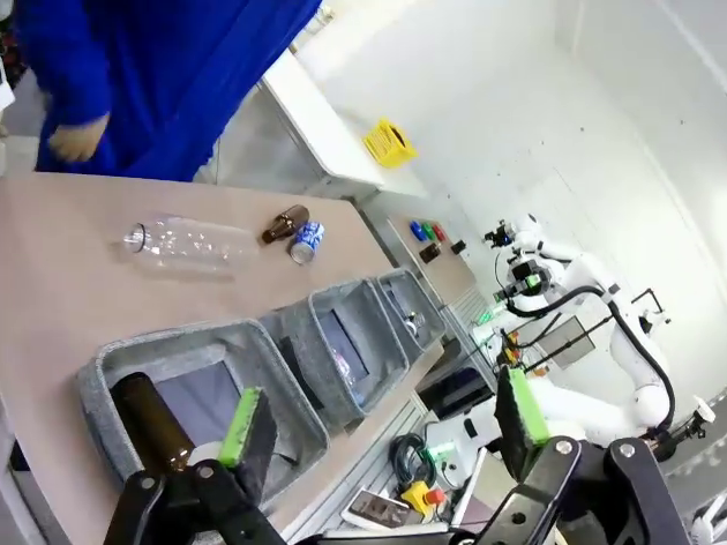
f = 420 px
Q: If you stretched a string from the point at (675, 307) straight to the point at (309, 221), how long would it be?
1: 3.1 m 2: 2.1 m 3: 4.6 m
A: 1
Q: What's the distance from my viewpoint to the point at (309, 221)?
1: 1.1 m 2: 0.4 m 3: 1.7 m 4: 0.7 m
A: 1
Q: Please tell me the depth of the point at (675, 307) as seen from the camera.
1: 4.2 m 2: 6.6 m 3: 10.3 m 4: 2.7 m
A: 4
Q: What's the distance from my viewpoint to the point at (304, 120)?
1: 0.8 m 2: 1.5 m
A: 2
